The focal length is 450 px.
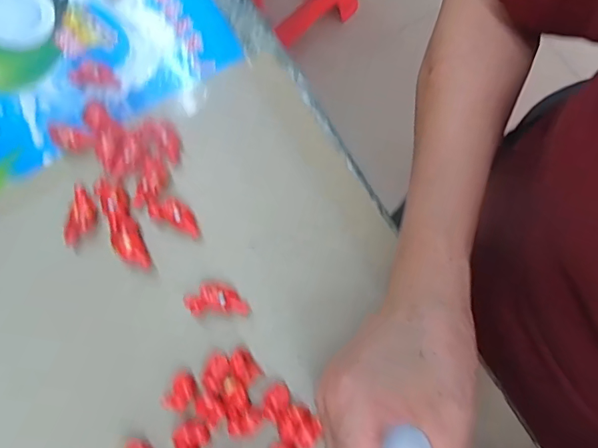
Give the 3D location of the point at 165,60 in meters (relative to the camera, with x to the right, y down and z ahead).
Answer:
(-0.102, -0.126, 0.341)

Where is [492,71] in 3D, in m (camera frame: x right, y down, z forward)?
(0.123, -0.097, 0.276)

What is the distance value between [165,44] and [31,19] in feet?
0.378

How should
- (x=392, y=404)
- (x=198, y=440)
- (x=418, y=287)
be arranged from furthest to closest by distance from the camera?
(x=198, y=440), (x=418, y=287), (x=392, y=404)

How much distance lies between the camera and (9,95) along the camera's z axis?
0.347 meters

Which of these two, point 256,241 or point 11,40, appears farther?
point 11,40

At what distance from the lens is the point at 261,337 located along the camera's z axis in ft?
0.949

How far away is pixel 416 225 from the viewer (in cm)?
26.1

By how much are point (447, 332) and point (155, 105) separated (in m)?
0.250

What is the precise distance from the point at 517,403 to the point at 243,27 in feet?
1.120

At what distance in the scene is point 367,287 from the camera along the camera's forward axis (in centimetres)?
28.7

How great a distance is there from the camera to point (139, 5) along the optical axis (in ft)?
1.161

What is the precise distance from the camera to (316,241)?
30.4 cm

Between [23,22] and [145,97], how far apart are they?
0.423 ft

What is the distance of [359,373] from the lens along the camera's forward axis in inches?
8.56

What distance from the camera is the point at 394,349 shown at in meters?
0.222

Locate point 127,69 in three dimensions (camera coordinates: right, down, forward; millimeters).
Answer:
(-130, -118, 339)

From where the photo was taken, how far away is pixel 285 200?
1.044 feet

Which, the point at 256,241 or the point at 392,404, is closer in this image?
the point at 392,404

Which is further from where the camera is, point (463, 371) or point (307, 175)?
point (307, 175)

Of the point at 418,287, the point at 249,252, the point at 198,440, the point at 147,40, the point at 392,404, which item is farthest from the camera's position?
the point at 147,40

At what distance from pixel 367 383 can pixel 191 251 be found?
0.479 feet

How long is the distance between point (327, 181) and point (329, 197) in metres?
0.013
